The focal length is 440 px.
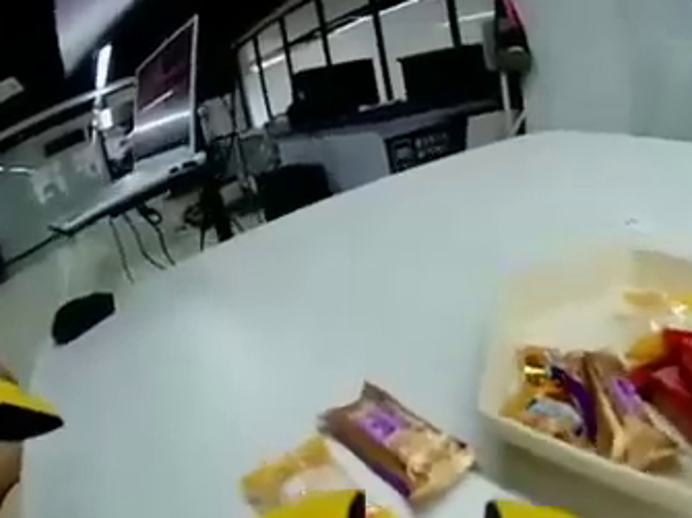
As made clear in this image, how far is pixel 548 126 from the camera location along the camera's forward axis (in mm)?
2305

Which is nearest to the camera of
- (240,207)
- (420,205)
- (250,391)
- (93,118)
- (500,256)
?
(250,391)

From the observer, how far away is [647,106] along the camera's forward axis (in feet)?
6.092

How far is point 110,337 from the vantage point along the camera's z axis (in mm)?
429

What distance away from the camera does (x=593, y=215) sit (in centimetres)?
43.2

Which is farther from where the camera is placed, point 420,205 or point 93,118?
point 93,118

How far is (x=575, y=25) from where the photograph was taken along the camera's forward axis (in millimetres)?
1910

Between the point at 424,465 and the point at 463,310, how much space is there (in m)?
0.159

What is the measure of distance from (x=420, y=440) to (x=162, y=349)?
0.910ft

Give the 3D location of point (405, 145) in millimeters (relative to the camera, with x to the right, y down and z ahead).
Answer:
(299, -596, 2187)

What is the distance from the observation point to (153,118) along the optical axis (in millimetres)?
786

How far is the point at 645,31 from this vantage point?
1703mm

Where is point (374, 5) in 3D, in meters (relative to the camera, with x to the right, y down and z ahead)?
(0.183, -2.504, 3.724)

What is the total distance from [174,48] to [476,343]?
2.420 feet

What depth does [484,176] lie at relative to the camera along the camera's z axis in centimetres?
67.6

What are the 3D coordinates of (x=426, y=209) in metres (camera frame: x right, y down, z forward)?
(0.107, -0.067, 0.571)

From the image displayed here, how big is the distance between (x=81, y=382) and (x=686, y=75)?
263.6cm

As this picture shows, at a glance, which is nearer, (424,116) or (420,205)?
(420,205)

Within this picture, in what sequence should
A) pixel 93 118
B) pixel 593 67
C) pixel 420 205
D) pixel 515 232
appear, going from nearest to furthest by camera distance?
pixel 515 232 → pixel 420 205 → pixel 593 67 → pixel 93 118

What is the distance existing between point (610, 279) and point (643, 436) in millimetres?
151

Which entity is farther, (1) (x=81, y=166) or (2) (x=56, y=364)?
(1) (x=81, y=166)

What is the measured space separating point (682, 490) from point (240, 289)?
426mm

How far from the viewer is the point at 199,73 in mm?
641
